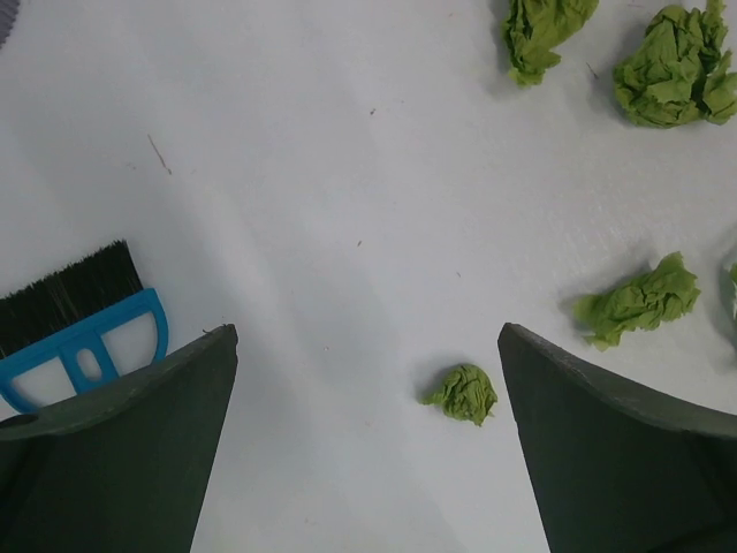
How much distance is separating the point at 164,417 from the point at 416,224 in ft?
0.559

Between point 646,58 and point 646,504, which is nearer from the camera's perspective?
point 646,504

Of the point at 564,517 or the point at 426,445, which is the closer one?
the point at 564,517

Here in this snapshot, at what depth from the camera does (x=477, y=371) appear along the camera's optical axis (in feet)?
0.780

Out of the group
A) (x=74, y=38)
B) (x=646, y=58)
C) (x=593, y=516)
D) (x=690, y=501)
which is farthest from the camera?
(x=74, y=38)

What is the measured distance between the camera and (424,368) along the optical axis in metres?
0.245

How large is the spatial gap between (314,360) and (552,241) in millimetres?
143

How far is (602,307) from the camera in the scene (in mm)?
230

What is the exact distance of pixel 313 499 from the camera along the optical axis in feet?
0.828

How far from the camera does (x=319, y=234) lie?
0.807 feet

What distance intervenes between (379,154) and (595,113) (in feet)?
0.378

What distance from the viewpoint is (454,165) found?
0.239 meters

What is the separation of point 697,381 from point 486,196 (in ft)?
0.486

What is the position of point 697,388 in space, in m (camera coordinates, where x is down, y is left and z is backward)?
(0.056, -0.172, -0.235)

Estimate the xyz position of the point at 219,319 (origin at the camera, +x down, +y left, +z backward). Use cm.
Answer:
(2.1, 8.6, -25.2)

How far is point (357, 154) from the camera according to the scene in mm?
243

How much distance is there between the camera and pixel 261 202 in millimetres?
248

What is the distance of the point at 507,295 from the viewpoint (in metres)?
0.239

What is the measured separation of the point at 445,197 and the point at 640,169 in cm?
10.2

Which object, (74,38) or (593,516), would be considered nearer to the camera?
(593,516)

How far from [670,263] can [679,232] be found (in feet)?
0.069

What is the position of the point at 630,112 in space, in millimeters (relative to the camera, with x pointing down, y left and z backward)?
(-86, -132, -225)

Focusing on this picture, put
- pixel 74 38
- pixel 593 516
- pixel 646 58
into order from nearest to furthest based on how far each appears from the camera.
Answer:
1. pixel 593 516
2. pixel 646 58
3. pixel 74 38
